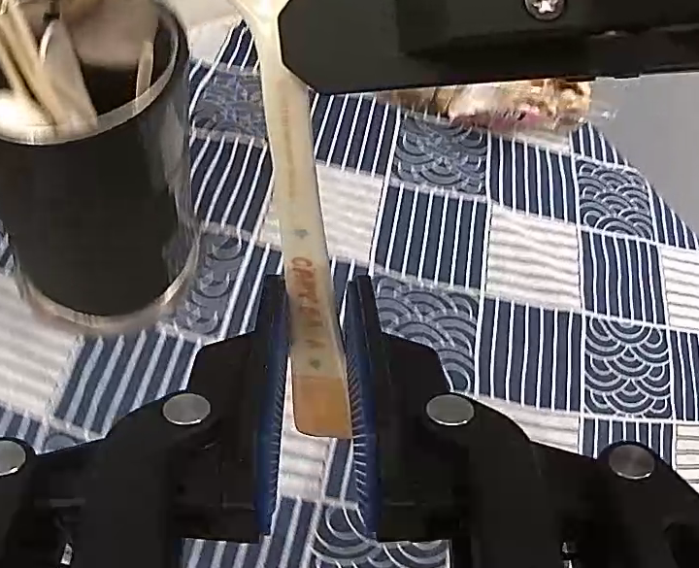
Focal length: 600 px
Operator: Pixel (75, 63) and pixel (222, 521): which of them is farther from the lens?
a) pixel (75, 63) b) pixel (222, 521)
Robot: a
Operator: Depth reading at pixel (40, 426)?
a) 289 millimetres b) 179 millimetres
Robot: a
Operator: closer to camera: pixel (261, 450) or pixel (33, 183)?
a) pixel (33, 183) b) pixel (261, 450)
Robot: b
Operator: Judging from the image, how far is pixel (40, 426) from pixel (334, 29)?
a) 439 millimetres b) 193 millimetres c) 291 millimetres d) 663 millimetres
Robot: c
